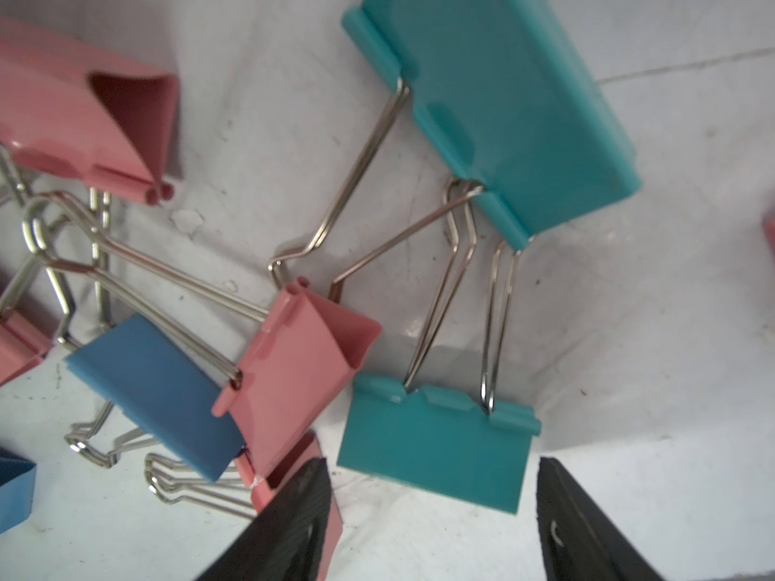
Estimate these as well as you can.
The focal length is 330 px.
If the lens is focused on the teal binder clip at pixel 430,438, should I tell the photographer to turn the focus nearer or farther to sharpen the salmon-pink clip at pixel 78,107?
Nearer.
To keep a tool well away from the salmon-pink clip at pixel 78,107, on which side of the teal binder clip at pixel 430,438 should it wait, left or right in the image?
Right.
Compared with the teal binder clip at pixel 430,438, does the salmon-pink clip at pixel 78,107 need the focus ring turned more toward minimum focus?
Yes.
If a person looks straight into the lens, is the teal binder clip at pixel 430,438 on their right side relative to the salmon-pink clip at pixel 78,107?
No.
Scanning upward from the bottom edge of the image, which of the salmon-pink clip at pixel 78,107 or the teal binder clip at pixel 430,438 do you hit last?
The salmon-pink clip.
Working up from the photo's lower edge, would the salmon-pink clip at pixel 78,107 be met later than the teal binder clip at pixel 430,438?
Yes.
